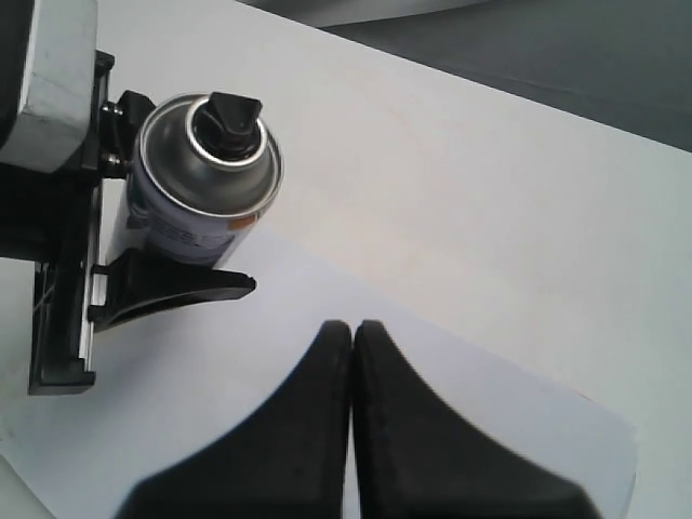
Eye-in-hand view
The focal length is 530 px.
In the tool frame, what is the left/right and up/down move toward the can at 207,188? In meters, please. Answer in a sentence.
The in-plane displacement from the gripper axis to the can at 207,188 amounts to 0.05 meters left and 0.02 meters up.
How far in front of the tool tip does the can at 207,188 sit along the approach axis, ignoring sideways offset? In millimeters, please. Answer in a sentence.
Measured along the approach axis, the fingertips are short of the can at 207,188 by 97 millimeters.
